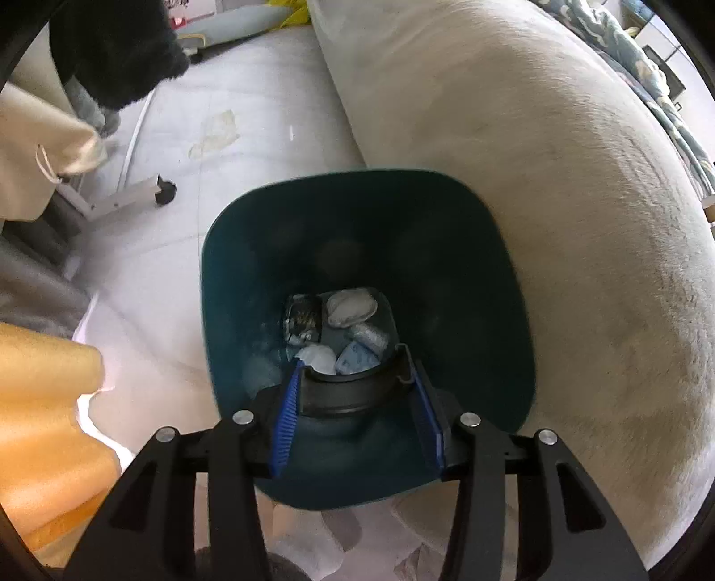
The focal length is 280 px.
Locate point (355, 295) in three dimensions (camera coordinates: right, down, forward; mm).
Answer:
(1, -1, 422)

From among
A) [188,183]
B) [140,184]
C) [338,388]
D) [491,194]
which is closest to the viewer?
[338,388]

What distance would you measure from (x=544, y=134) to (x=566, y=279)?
3.82 inches

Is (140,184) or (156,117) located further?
(156,117)

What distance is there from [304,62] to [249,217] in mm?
784

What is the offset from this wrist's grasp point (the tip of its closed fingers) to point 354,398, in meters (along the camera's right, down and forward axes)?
(0.000, 0.009, -0.018)

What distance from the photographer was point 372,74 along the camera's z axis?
0.312m

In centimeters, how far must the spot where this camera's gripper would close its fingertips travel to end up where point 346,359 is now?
27.9

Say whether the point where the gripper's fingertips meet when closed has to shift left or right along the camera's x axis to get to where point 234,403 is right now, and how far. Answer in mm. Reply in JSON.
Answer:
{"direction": "left", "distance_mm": 79}

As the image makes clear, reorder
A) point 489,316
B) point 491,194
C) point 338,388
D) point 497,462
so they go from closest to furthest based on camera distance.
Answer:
point 497,462, point 338,388, point 491,194, point 489,316

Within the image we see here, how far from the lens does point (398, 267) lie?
0.364 meters

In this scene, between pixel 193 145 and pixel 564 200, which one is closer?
pixel 564 200

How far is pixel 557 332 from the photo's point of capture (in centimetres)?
14.7

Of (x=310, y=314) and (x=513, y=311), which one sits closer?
(x=513, y=311)

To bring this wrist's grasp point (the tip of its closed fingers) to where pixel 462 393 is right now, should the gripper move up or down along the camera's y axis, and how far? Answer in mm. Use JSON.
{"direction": "down", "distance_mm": 71}

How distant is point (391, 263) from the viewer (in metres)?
0.362

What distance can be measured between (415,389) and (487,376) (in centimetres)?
16.5

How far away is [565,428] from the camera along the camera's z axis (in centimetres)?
13.3

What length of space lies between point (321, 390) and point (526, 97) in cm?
22.8

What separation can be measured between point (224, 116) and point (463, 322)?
691mm

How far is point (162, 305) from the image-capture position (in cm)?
40.4

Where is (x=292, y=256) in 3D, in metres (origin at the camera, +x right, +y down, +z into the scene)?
(-0.069, -0.044, 0.297)

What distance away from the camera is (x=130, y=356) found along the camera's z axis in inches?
14.63

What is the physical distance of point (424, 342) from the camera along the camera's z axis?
1.225 feet

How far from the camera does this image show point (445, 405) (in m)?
0.087

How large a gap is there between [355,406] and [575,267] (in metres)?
0.150

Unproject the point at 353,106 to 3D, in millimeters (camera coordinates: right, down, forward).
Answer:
(-3, -344, 413)
